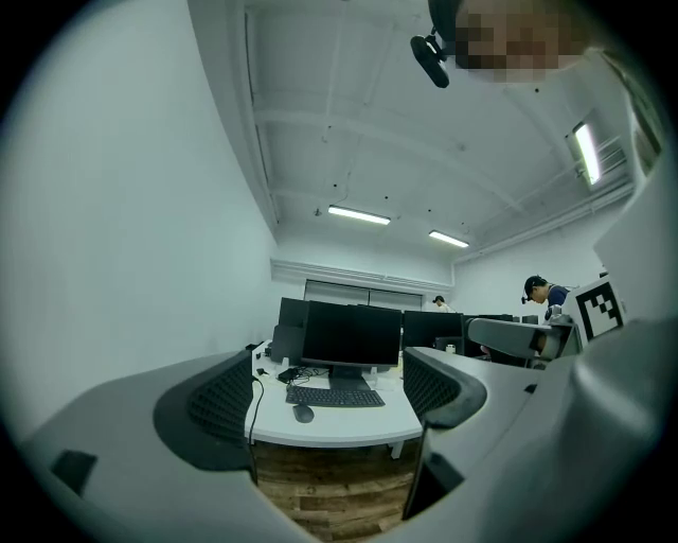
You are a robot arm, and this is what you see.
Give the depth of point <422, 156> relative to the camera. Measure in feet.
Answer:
6.8 ft
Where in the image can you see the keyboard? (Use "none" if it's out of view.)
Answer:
<334, 398>
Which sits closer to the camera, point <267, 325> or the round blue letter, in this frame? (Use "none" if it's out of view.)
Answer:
none
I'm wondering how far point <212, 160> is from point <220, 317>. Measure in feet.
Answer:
5.4 ft
